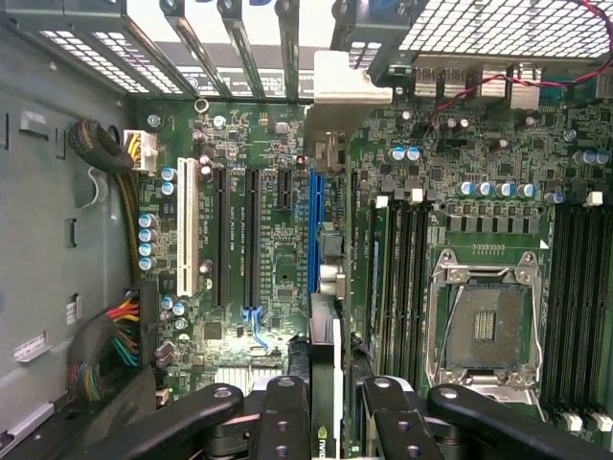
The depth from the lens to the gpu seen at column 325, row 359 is 0.132 m.
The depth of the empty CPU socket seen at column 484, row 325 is 0.253 m.
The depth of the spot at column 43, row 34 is 0.147 m.
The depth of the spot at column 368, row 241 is 0.247 m.
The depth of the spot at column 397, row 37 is 0.143 m.
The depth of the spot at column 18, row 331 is 0.152 m.
